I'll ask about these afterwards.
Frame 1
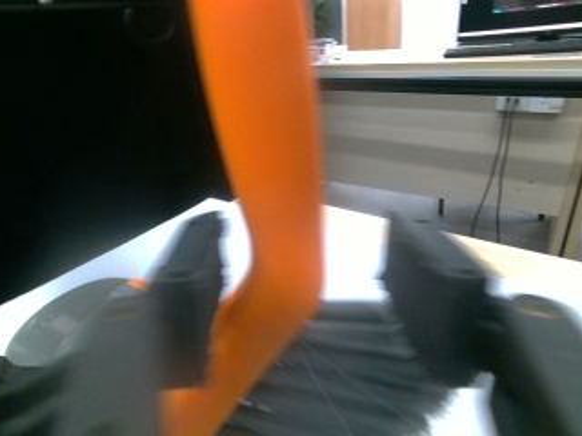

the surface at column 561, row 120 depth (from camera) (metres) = 1.2
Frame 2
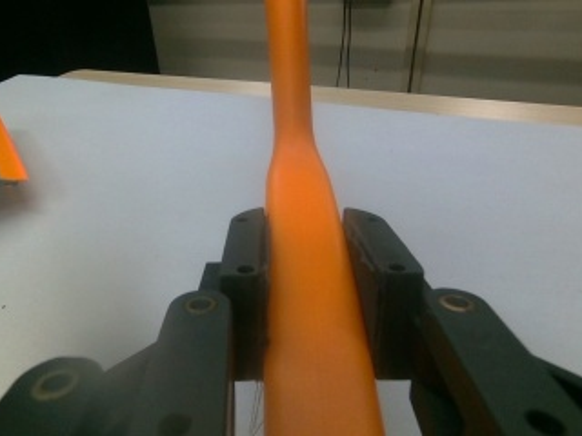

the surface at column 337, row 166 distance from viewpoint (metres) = 0.3
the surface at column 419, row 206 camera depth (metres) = 0.3
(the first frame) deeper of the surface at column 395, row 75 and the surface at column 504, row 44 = surface at column 504, row 44
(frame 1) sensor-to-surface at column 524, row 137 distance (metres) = 1.3
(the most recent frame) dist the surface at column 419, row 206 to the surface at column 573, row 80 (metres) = 1.3
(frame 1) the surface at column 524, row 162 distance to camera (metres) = 1.3
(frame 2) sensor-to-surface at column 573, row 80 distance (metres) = 1.2
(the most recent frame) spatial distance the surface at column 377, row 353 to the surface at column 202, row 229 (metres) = 0.2
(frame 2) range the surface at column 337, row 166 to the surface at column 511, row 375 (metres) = 0.3
